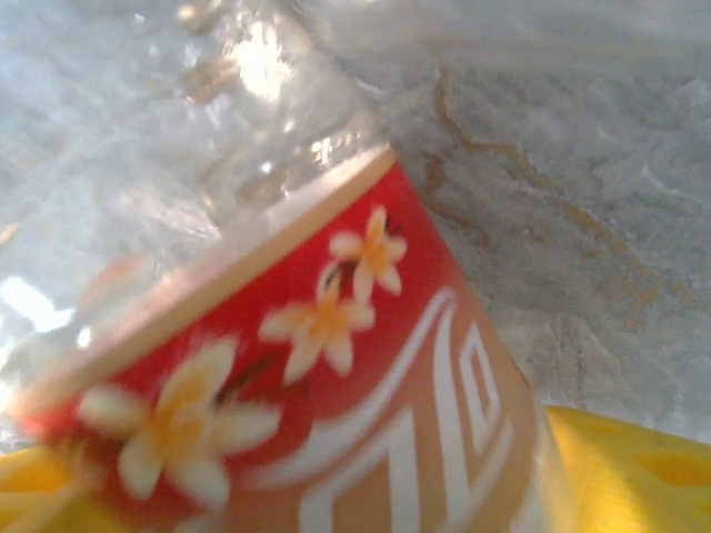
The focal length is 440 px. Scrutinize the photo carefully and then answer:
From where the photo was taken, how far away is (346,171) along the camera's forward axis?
9.0cm

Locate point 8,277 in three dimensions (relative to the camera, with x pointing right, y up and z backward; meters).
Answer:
(-0.094, -0.003, -0.115)

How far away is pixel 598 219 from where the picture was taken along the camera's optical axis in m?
0.087

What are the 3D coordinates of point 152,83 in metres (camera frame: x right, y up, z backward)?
(-0.043, 0.038, -0.090)

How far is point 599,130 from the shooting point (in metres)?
0.081

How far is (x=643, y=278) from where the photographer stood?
9.0 centimetres

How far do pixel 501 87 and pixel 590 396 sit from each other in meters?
0.074

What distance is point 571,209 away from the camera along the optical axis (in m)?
0.087

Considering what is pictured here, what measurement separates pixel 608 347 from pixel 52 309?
0.141 m

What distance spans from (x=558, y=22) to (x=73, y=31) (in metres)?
0.094

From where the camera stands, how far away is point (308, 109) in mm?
87

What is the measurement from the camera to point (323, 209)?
0.090 meters

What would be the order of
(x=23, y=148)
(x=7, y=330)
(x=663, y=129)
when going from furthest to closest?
(x=7, y=330) > (x=23, y=148) > (x=663, y=129)

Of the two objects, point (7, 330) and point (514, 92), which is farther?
point (7, 330)

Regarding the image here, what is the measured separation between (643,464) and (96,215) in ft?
0.403

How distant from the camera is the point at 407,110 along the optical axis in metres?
0.084

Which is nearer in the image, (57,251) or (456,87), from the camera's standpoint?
(456,87)
